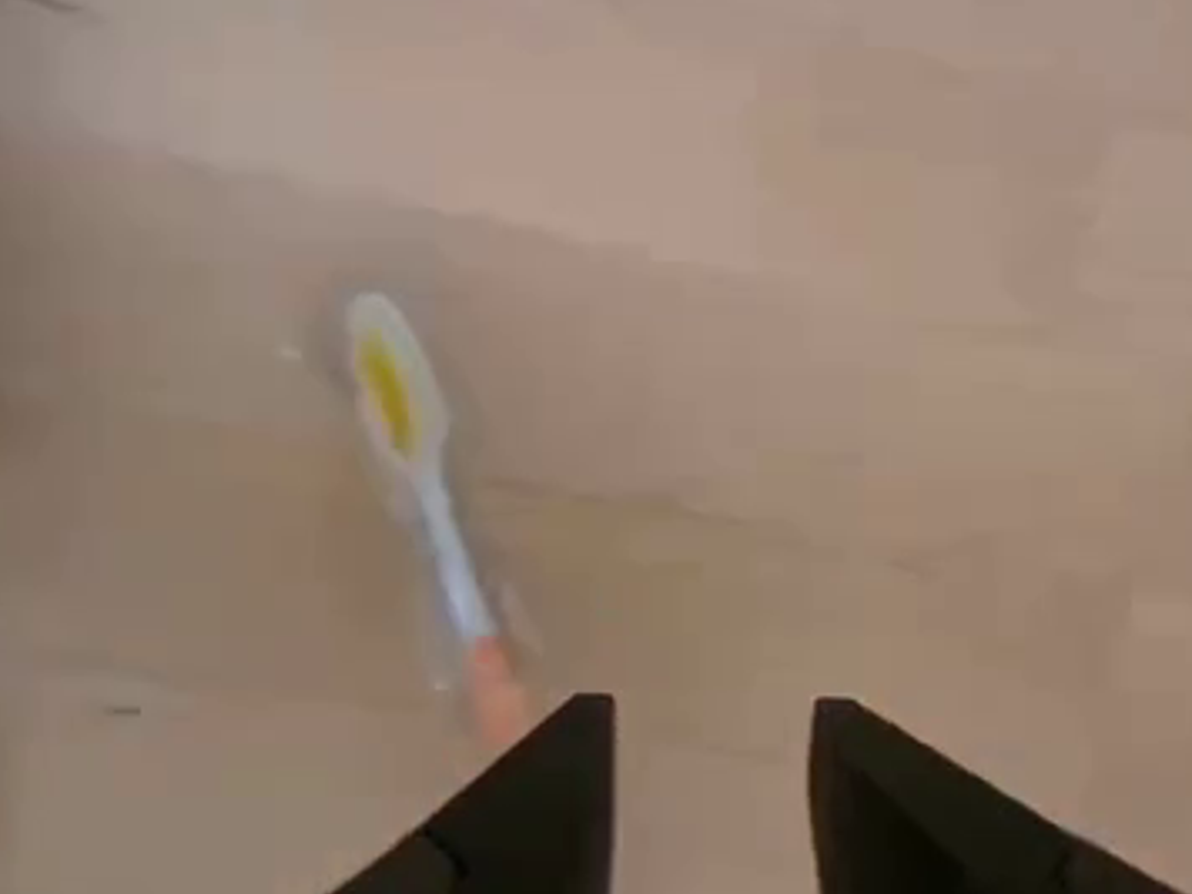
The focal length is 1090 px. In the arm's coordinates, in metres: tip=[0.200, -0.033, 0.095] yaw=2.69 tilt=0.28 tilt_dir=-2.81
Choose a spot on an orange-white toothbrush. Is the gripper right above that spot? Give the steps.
Orange-white toothbrush: pixel (430, 510)
Where the gripper would land: (553, 572)
Error right in the picture ≈ -0.024 m
Error up in the picture ≈ 0.013 m
Picture right, in the arm's axes = (cos(yaw), sin(yaw)) = (cos(2.69), sin(2.69)) = (-0.900, 0.436)
Picture up, in the arm's axes = (-sin(yaw), cos(yaw)) = (-0.436, -0.900)
Move = error right × picture right + error up × picture up = -0.024 × (-0.900, 0.436) + 0.013 × (-0.436, -0.900) = (0.016, -0.022) m
Target = tip + move = (0.200, -0.033) + (0.016, -0.022) = (0.216, -0.055) m
Distance to move = √(0.016² + (-0.022)²) = 0.027 m
Lined up (within 0.02 m)? 0.027 ≥ 0.02, so no
